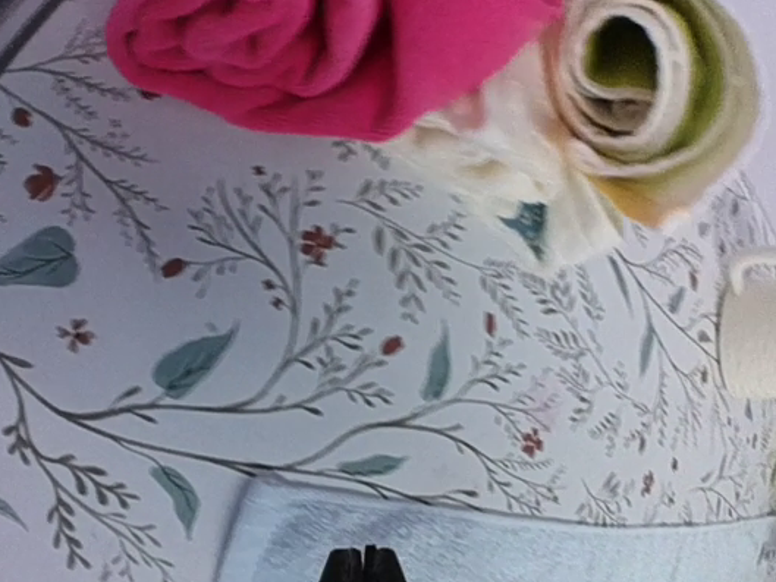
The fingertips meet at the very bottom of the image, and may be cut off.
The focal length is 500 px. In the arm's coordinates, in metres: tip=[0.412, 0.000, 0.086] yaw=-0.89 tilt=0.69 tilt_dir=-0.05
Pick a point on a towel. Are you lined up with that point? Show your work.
Towel: at (285, 40)
Spot straight below the gripper: (253, 477)
Gap right in the image: about -0.008 m (as if seen from straight overhead; perspective puts the point's pixel right of the landing spot)
Gap up in the image: about 0.129 m
Image right, in the arm's axes = (cos(yaw), sin(yaw)) = (cos(-0.89), sin(-0.89)) = (0.629, -0.777)
Image up, in the arm's axes = (-sin(yaw), cos(yaw)) = (0.777, 0.629)
Move = gap right * image right + gap up * image up = -0.008 * (0.629, -0.777) + 0.129 * (0.777, 0.629) = (0.095, 0.087) m
New position = tip + move = (0.412, 0.000) + (0.095, 0.087) = (0.507, 0.087) m
Distance to move = sqrt(0.095^2 + 0.087^2) = 0.129 m
Lined up (within 0.02 m)? 0.129 >= 0.02, so no
